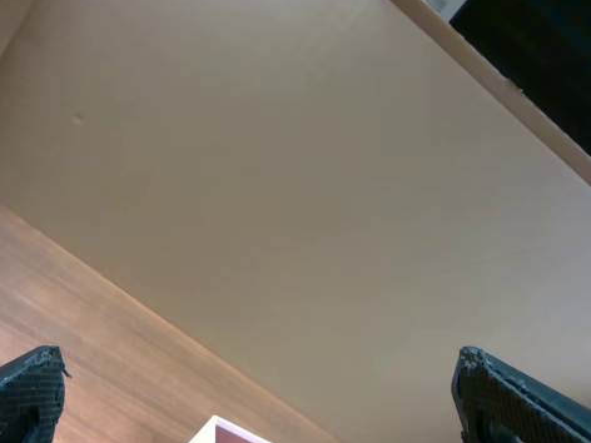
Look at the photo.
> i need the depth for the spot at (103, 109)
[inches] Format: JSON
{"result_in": 29.0}
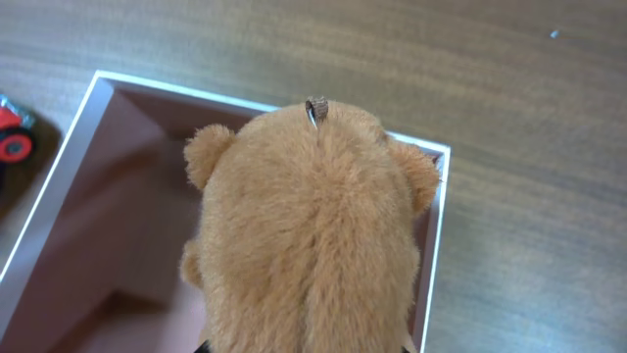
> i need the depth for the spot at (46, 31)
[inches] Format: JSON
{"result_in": 11.3}
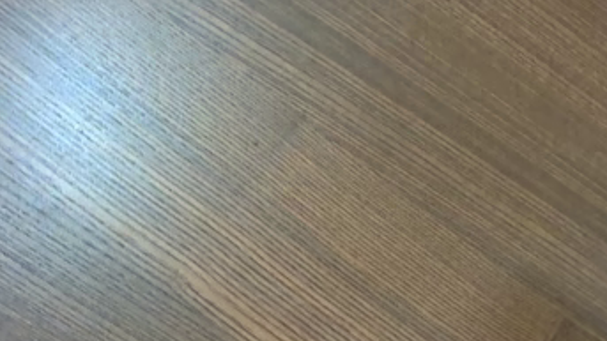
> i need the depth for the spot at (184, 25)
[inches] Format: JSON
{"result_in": 11.3}
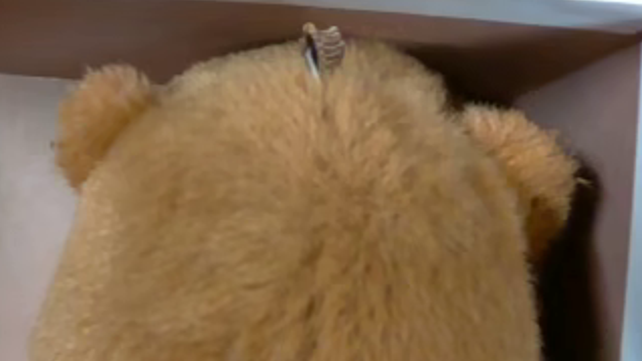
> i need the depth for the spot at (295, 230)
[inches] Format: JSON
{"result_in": 2.8}
